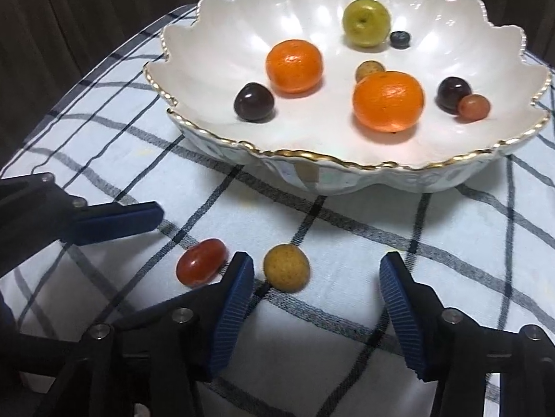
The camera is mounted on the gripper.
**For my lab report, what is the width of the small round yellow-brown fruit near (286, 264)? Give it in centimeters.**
2.2 cm wide.

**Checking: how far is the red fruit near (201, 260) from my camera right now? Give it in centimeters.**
It's about 13.6 cm away.

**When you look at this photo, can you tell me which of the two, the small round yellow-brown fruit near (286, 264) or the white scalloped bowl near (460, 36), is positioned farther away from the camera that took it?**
The white scalloped bowl is the more distant one.

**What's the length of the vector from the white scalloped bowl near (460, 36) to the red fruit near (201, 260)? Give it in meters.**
Looks like 0.276 m.

